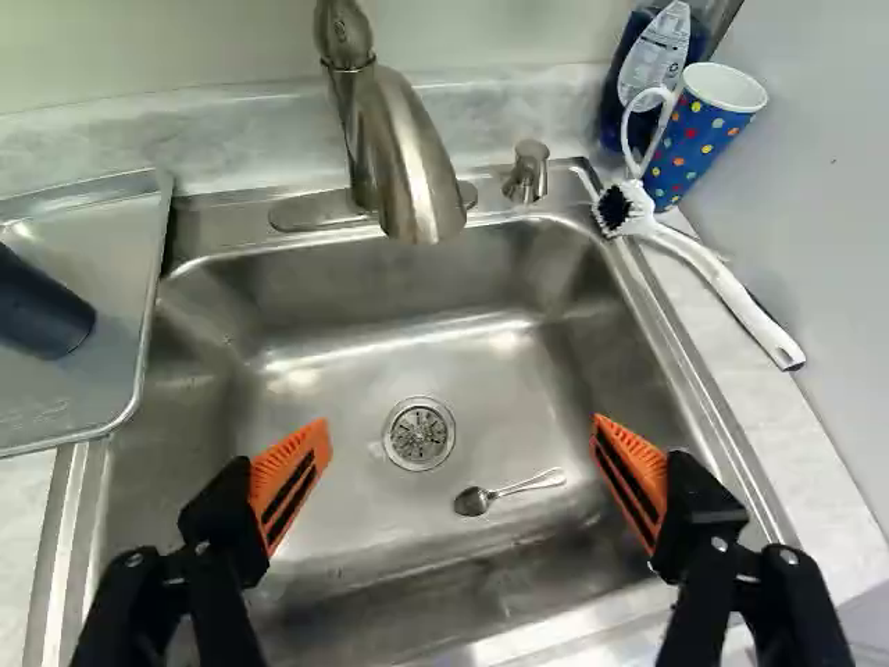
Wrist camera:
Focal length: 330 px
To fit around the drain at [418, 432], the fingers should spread 11 cm.
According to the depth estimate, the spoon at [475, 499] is 48 cm from the camera.
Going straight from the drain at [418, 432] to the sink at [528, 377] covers 20 cm.
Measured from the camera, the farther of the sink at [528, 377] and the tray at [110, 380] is the sink.
